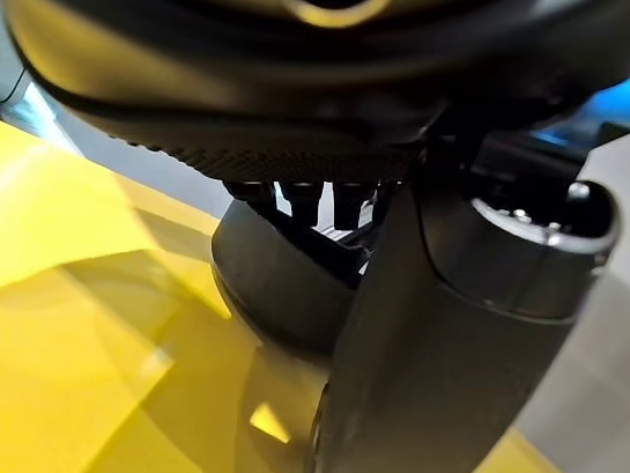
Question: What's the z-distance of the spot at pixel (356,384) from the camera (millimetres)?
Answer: Looking through the camera, the spot at pixel (356,384) is about 75 mm away.

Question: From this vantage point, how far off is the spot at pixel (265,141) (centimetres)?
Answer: The camera sees the spot at pixel (265,141) at a depth of 6.4 cm.

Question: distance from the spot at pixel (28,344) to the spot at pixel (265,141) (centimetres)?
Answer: A straight line from the spot at pixel (28,344) to the spot at pixel (265,141) would be 8.6 cm long.

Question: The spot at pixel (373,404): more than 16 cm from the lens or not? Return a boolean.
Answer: false

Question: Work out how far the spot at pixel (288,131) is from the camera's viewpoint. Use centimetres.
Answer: The camera is separated from the spot at pixel (288,131) by 6.0 cm.

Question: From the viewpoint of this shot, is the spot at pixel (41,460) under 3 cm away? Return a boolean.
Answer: false

